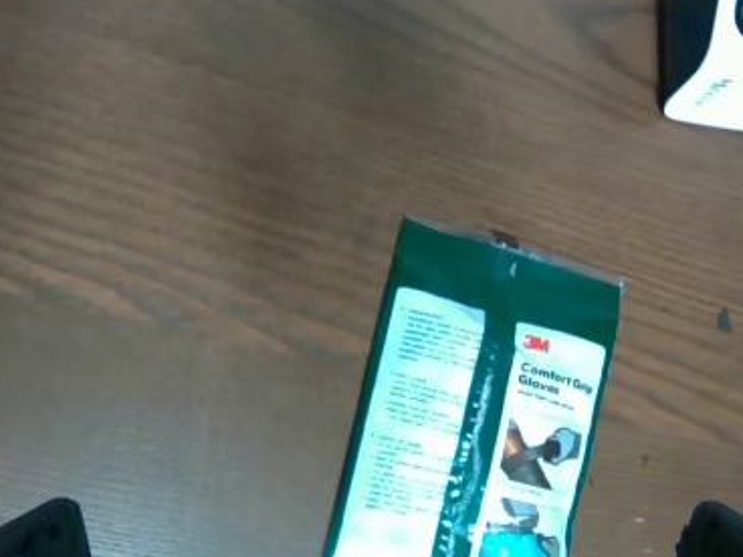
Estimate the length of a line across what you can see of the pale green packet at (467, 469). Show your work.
Physical span ≈ 13.1 cm
Edge pixels: (351, 442), (579, 496)
Span in pixels = √((579 − 351)² + (496 − 442)²) = 234 px
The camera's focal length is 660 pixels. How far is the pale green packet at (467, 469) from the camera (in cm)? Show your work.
Distance from the camera = focal length × physical span / span in pixels = 660 × 13.1 / 234 = 36.9 cm
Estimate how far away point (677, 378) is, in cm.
40.0
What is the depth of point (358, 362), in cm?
35.7
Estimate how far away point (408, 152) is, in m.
0.382
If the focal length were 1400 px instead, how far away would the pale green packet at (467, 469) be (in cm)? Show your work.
Distance from the camera = focal length × physical span / span in pixels = 1400 × 13.1 / 234 = 78.4 cm
